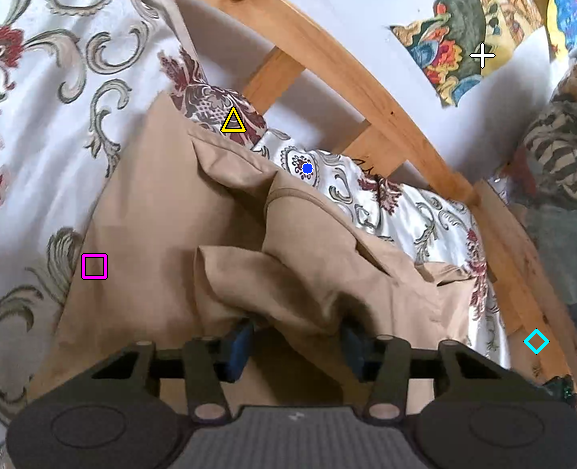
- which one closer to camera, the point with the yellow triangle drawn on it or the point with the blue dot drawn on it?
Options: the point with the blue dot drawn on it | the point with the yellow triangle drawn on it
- the point with the yellow triangle drawn on it
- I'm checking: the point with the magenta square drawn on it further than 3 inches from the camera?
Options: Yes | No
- Yes
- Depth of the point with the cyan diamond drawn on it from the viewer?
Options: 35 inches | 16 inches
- 16 inches
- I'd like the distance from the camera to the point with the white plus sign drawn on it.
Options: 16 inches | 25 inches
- 16 inches
